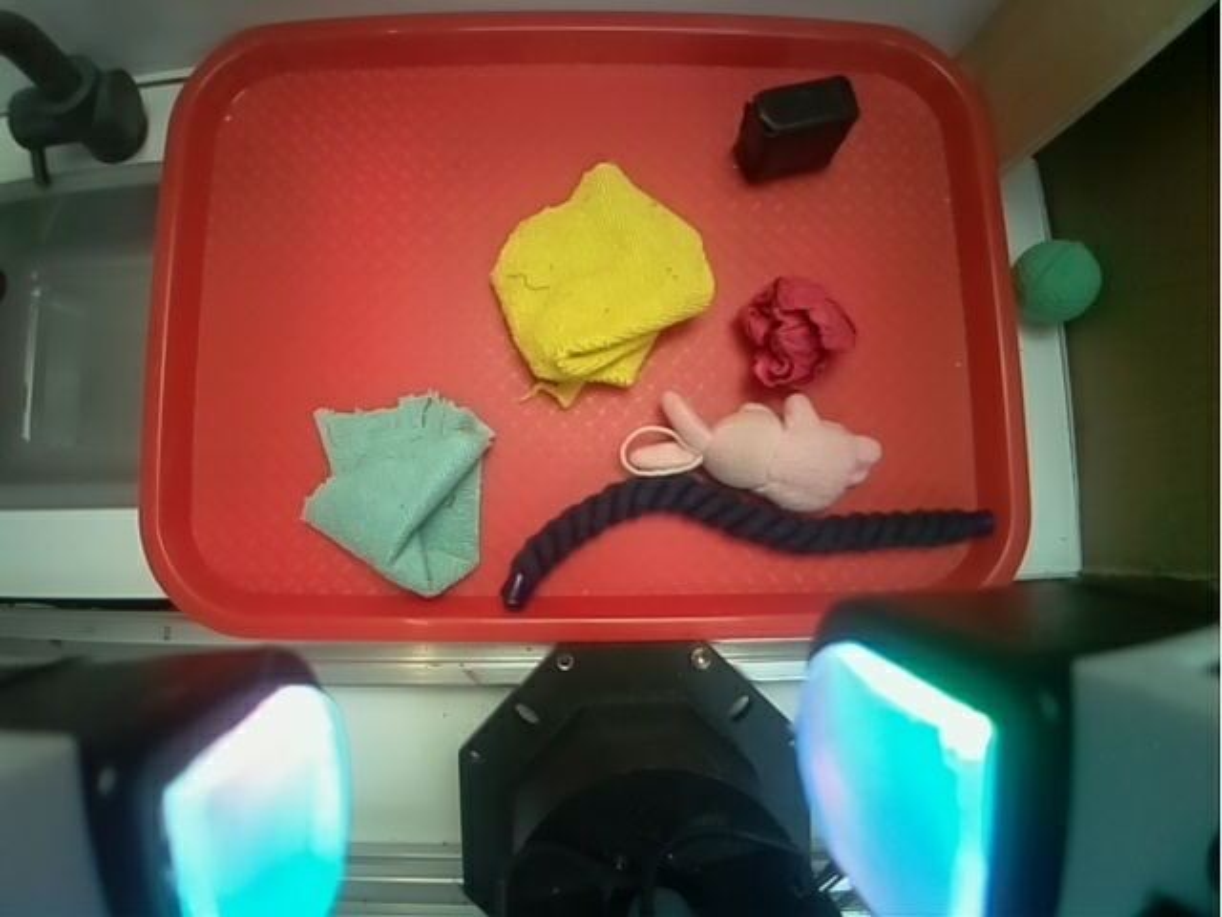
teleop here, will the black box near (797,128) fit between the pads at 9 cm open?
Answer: Yes.
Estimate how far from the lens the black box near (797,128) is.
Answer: Around 10.7 in.
